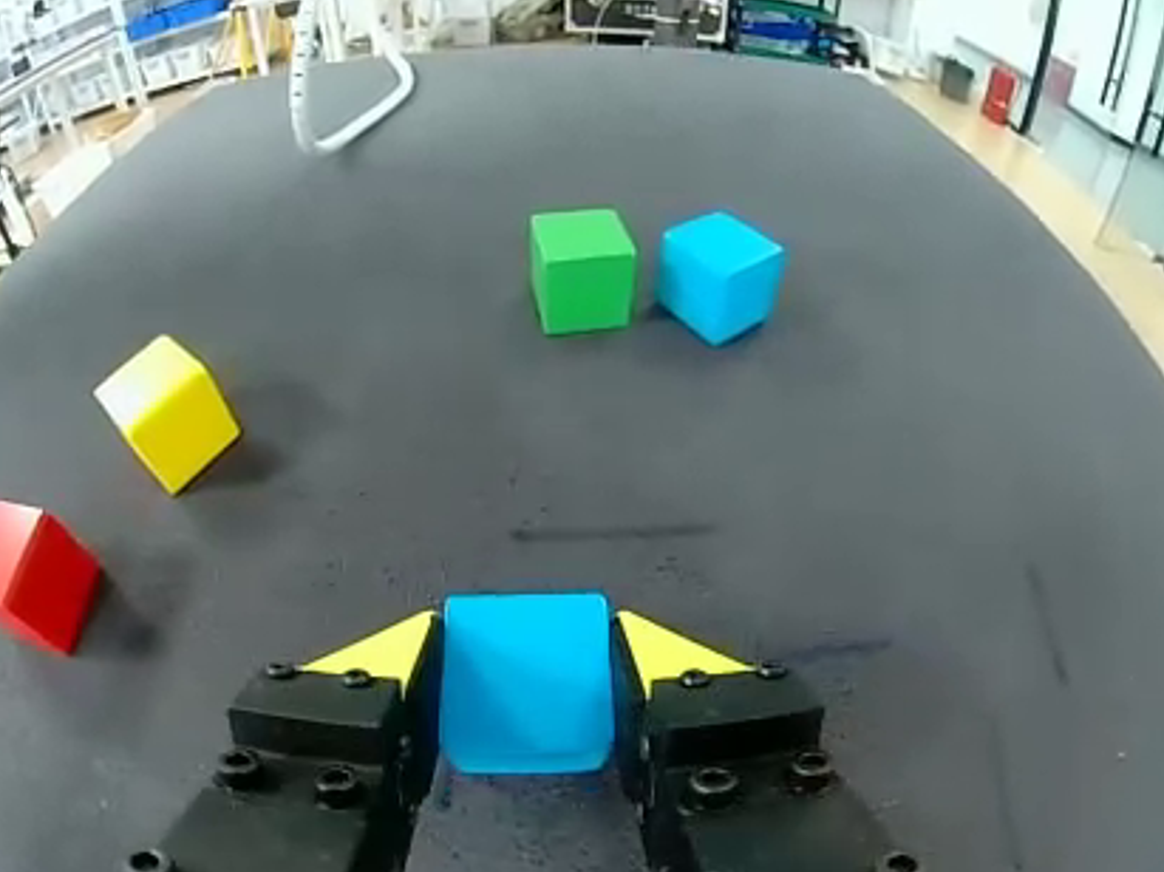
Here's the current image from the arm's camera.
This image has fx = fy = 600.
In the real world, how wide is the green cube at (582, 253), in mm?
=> 33 mm
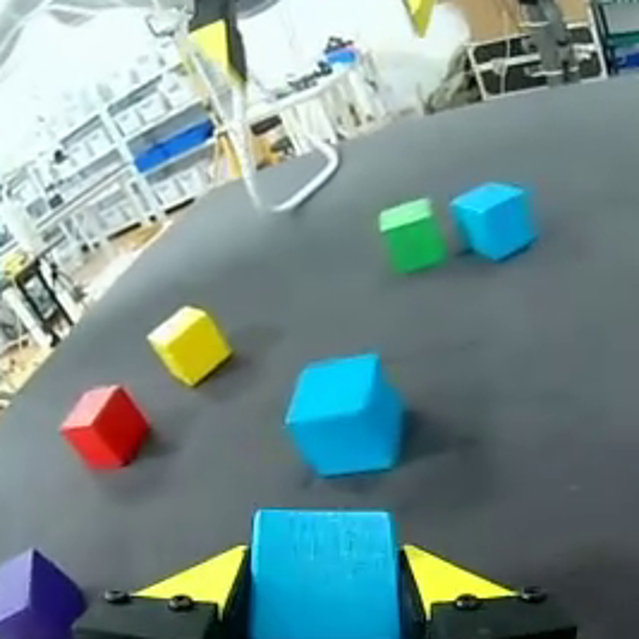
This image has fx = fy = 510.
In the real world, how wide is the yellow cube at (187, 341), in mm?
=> 33 mm
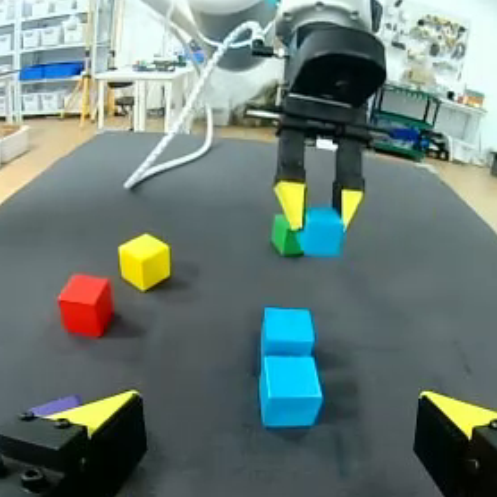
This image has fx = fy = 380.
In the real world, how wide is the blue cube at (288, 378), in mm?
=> 32 mm
